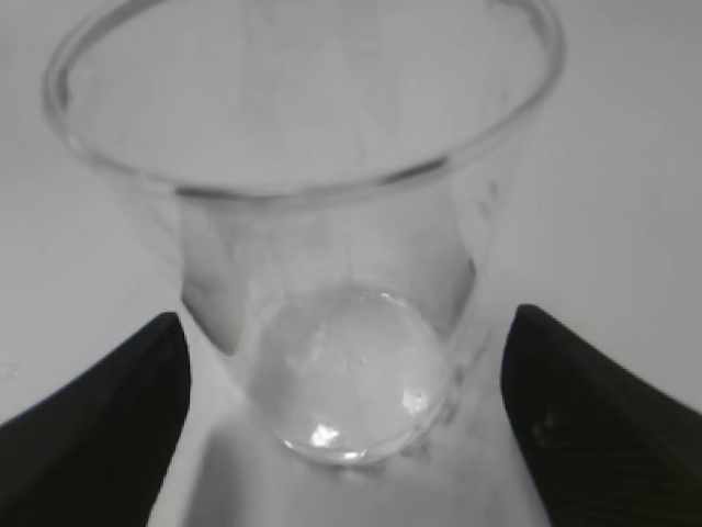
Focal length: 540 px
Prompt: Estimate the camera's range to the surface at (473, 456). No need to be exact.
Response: 13 centimeters.

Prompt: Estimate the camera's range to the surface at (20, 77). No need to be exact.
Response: 26 centimeters.

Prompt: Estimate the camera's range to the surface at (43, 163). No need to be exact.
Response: 22 centimeters.

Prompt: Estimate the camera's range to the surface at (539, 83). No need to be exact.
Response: 22 centimeters.

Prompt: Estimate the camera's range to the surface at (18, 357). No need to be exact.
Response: 15 centimeters.

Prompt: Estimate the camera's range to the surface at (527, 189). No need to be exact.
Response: 18 centimeters.

